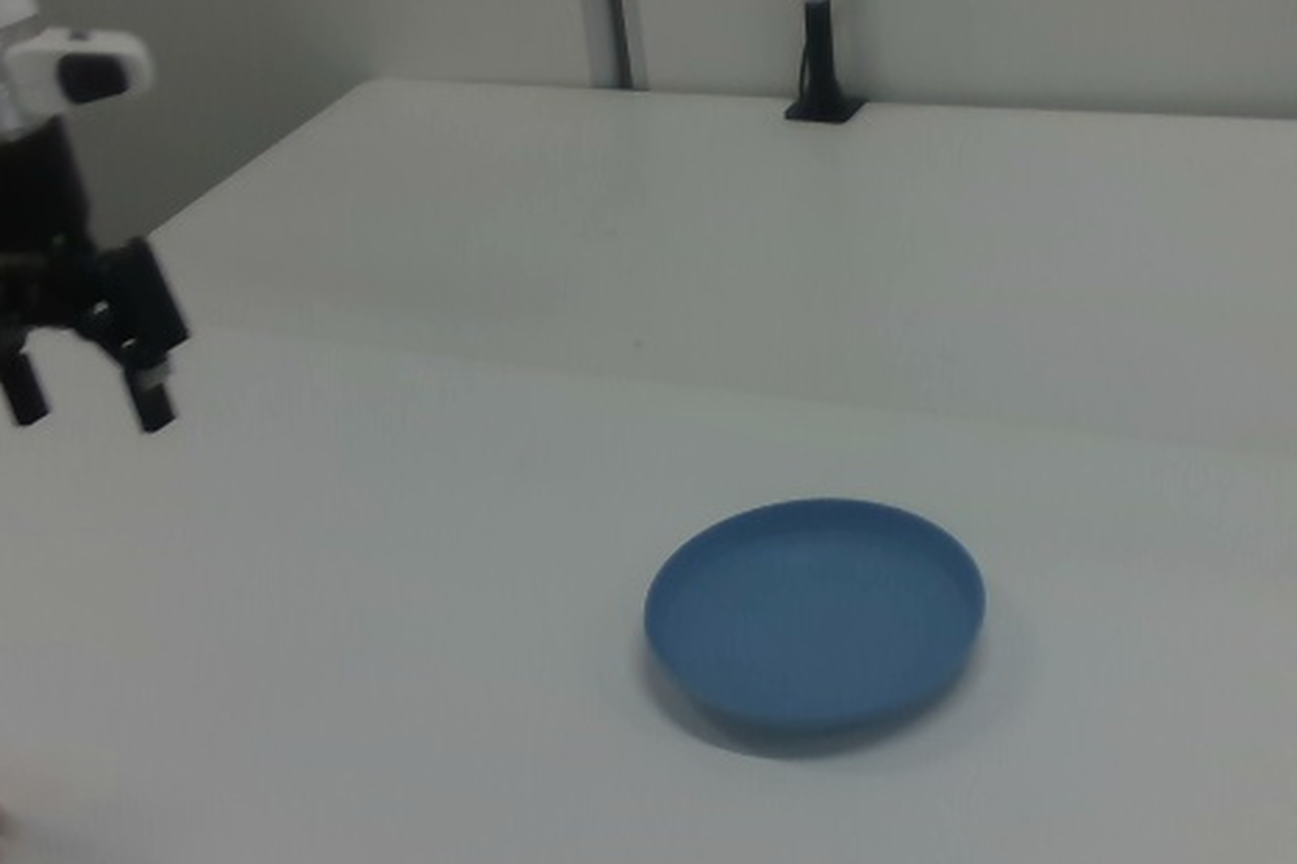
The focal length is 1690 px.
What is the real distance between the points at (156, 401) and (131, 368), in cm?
2.4
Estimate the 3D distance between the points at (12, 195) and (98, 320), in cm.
7.6
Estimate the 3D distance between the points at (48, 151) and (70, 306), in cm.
7.9
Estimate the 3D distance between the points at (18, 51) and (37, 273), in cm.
11.8
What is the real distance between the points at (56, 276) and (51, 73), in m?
0.105
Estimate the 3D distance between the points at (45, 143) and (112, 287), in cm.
7.8
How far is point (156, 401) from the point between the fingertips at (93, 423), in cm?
6.0
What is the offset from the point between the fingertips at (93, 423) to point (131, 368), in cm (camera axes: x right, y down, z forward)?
3.7, -2.8, -5.1
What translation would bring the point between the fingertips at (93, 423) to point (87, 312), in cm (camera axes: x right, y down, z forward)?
1.1, -5.7, -4.2
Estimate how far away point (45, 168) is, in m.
0.842
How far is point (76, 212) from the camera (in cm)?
86.0
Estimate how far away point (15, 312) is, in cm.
89.2
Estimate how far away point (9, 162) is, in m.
0.827
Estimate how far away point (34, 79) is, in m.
0.817
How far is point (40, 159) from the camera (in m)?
0.838
